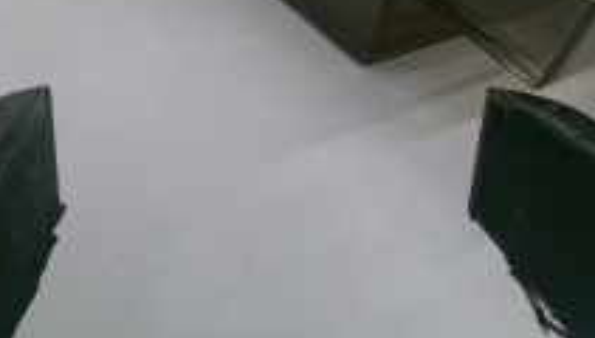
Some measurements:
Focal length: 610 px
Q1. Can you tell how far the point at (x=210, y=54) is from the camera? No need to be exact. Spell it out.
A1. Twenty-three centimetres.

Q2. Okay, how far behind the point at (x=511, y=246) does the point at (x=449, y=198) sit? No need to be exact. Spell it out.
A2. Ten centimetres.

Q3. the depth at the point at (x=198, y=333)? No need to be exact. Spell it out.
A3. Fifteen centimetres.

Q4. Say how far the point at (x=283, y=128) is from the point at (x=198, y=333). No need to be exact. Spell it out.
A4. Eight centimetres.

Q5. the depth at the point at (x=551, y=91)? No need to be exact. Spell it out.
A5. Twenty-five centimetres.

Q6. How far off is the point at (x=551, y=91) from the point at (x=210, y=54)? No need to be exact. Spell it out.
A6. Thirteen centimetres.

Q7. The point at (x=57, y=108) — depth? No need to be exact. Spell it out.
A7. Nineteen centimetres.

